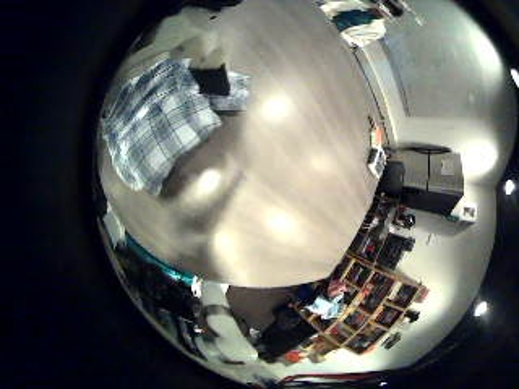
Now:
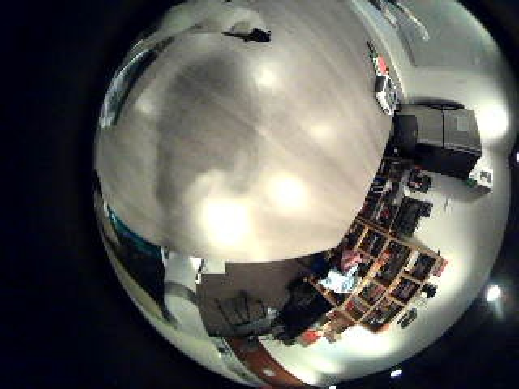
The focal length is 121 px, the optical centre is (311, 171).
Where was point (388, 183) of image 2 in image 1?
[375, 220]
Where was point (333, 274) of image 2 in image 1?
[319, 301]
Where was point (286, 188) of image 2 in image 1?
[303, 242]
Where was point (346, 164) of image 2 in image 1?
[340, 221]
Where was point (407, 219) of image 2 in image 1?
[391, 253]
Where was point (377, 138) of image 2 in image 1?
[364, 198]
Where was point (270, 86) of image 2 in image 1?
[302, 183]
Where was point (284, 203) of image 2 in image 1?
[300, 250]
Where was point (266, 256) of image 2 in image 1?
[283, 283]
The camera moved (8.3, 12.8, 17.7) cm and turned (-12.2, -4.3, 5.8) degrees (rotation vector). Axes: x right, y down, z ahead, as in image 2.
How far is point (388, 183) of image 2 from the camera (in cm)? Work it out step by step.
Same point in image 1: (375, 220)
Lens distortion: too large to triangulate
Depth by eye ~ 170.9 cm
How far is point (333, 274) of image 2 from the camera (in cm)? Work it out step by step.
Same point in image 1: (319, 301)
Lens distortion: too large to triangulate
Depth by eye ~ 96.0 cm
